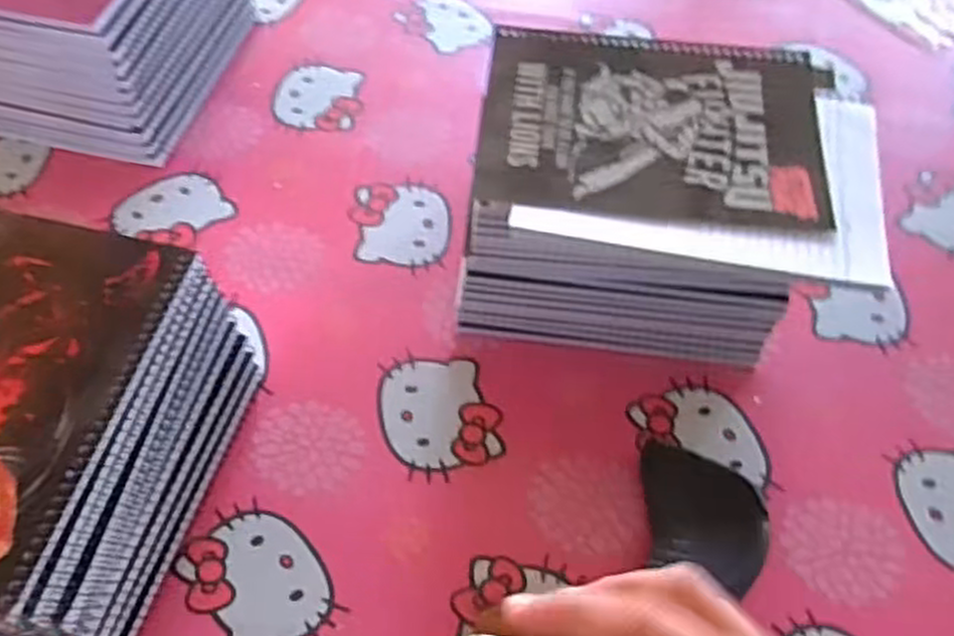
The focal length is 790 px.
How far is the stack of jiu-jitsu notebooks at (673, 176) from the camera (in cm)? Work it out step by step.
Opposite edges: (467, 211), (885, 211)
Physical span ~ 27.0 cm
Span in pixels = 885 - 467 = 418 px
Distance = focal length * physical span / span in pixels = 790 * 27.0 / 418 = 51.0 cm
